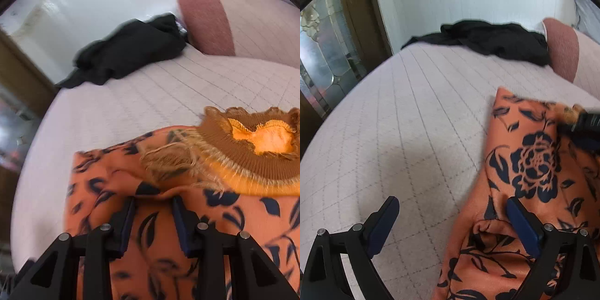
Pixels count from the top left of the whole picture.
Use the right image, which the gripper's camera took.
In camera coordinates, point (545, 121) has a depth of 135 mm.
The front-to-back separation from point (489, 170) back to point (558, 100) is 84 mm.
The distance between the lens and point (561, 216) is 92 mm.
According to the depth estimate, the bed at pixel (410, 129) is 188 mm from the camera.
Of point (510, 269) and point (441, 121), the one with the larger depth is point (441, 121).
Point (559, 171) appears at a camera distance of 112 mm.
